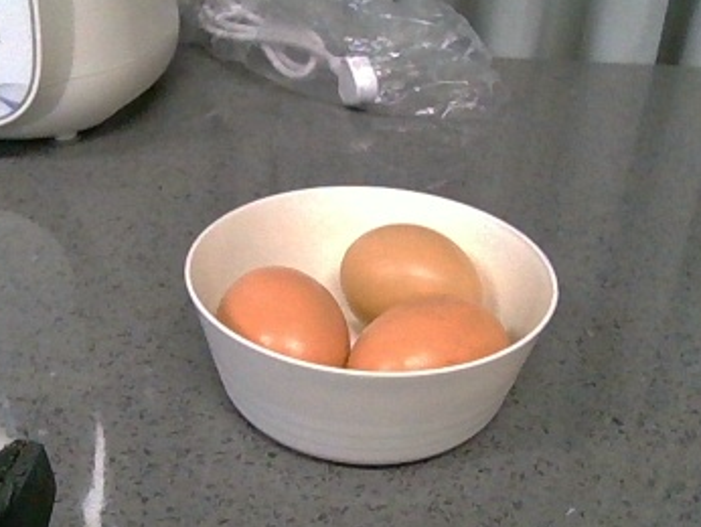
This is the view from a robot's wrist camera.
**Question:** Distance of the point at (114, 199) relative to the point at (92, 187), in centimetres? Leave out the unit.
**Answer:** 2.2

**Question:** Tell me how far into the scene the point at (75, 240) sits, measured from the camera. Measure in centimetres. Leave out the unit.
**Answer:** 36.5

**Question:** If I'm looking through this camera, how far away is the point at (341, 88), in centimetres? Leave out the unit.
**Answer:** 53.9

